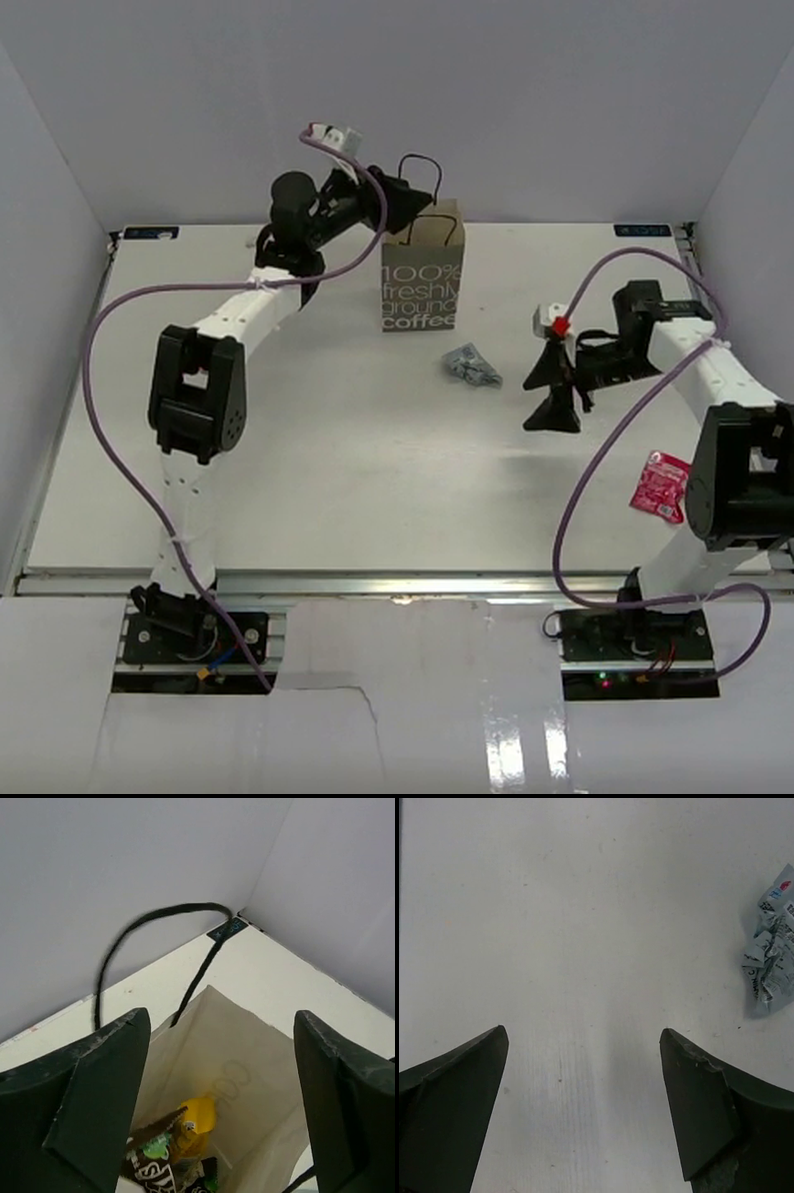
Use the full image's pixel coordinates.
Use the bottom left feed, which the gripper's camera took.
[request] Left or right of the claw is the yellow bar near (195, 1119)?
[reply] Left!
